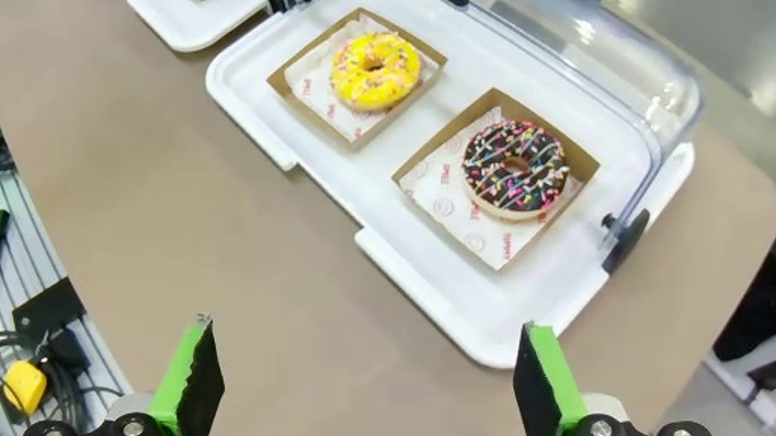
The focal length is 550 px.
Q: Nudging the sprinkled donut @ 515,171 so it sits further from the image's vertical centre line means moving it which way, right or left?
A: right
Q: Going sideways from the left border of the picture to the yellow donut @ 375,73, would the path cross the sprinkled donut @ 515,171's horizontal position?
A: no
